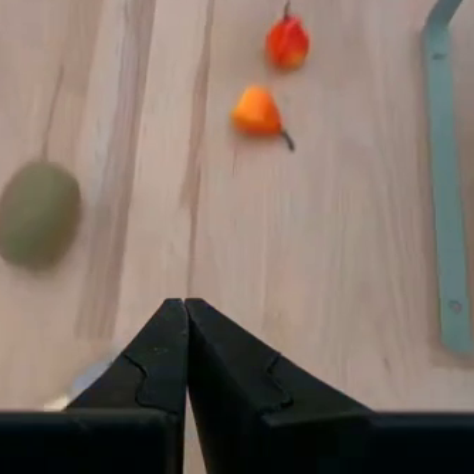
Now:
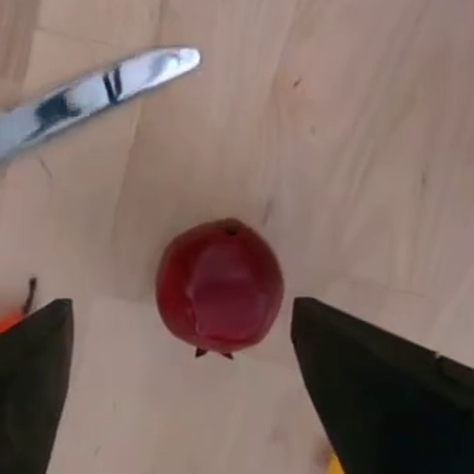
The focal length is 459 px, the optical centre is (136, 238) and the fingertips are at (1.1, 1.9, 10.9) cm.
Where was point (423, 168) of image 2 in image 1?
[382, 352]
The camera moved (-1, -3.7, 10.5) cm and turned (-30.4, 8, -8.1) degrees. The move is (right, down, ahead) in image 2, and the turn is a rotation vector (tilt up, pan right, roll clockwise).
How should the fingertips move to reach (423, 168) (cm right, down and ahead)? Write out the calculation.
In image 1: (382, 352)
Lens distortion: small
With the camera's turn undone = (382, 352) rotated by (30.4, -8, 8.1) degrees = (303, 131)
Parallax in x = 303 - 423 = -120 px
Pixels from centre = 303 - 136 = 167 px
Depth = (focal length * move right - pixels from centre * move ahead) / parallax = (459 * (-1) - 167 * 10.5) / (-120) = (-459 - 1753.5) / (-120) = -2212.5 / (-120) = 18.4 cm
Right of the camera = (x - centre x) * depth / focal length = (423 - 136) * 18.4 / 459 = 11.5 cm
Down from the camera = (y - centre y) * depth / focal length = (168 - 238) * 18.4 / 459 = -2.8 cm
Offset = (right, down, depth) - fingertips = (11.5, -2.8, 18.4) - (1.1, 1.9, 10.9) = (10.4, -4.7, 7.5) cm
Between the fingers? no
